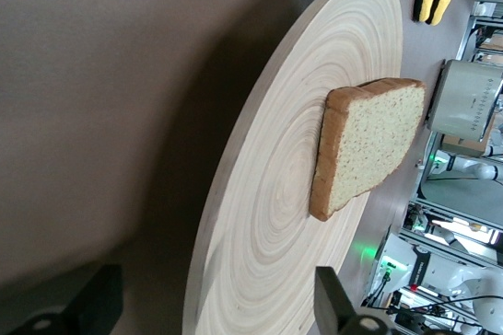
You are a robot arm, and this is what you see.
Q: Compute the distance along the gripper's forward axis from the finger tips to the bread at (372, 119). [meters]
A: 0.137 meters
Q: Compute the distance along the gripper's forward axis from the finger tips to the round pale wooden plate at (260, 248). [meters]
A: 0.081 meters
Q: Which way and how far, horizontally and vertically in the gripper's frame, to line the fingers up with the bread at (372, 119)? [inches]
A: right: 4.7 inches, then up: 2.7 inches
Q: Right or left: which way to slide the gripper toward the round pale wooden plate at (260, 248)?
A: right
